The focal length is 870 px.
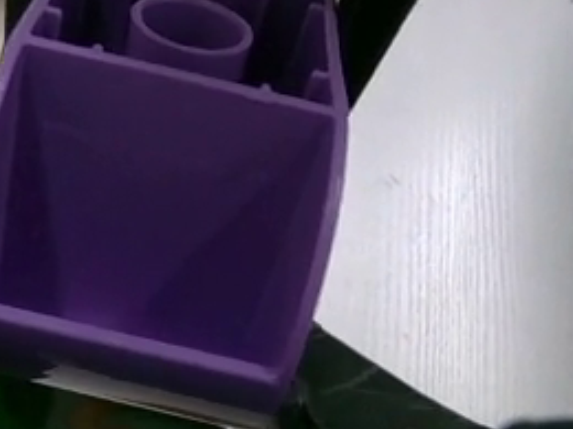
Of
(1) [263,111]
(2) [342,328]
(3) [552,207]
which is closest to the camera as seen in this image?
(1) [263,111]

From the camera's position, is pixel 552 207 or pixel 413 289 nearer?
pixel 413 289

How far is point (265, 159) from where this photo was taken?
8.3cm

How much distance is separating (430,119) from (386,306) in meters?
0.104

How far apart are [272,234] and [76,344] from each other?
2.2cm

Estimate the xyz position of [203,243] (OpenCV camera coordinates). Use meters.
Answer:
(-0.008, 0.003, 0.086)

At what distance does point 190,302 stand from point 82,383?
0.014 meters

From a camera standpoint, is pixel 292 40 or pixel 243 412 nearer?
pixel 243 412

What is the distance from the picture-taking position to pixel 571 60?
1.610 feet

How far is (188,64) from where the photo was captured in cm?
8.8

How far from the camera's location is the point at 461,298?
0.436 m

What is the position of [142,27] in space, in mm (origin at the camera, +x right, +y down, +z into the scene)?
(-15, -20, 88)

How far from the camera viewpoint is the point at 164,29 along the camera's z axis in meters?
0.096

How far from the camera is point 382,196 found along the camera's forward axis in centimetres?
44.4

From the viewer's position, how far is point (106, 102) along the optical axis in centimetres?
7.9

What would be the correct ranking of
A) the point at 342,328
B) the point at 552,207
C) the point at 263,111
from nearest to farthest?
the point at 263,111 → the point at 342,328 → the point at 552,207

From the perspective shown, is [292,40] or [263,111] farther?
[292,40]

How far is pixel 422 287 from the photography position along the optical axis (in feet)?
1.421

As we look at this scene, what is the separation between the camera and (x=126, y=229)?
8.5 cm

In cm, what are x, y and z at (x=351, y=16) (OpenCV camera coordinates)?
(0.7, -2.2, 9.9)

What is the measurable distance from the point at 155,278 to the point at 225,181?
0.012 meters
